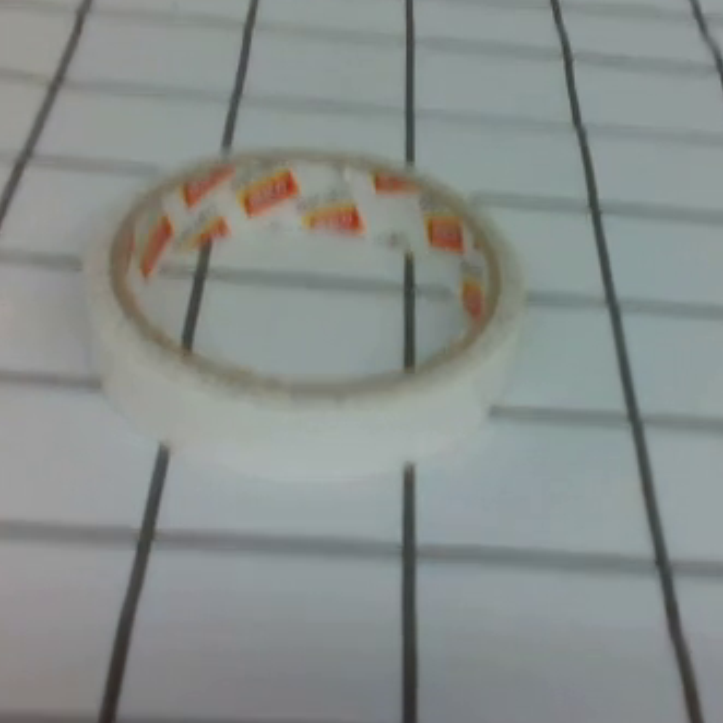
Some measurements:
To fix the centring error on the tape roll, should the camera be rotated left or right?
Left.

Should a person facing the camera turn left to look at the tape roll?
No.

